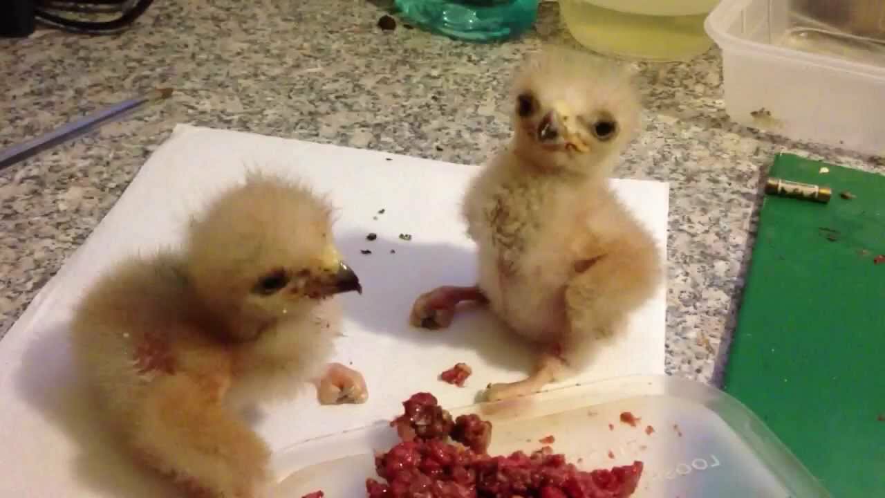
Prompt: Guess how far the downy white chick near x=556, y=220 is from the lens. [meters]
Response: 0.422 m.

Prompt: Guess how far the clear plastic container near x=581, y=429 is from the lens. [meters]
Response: 0.431 m.

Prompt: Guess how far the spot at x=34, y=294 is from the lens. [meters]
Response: 0.476 m.

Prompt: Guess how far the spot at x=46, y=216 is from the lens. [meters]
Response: 0.517 m.

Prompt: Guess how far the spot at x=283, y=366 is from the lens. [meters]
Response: 0.402 m.

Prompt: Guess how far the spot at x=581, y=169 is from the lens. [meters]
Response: 0.424 m.

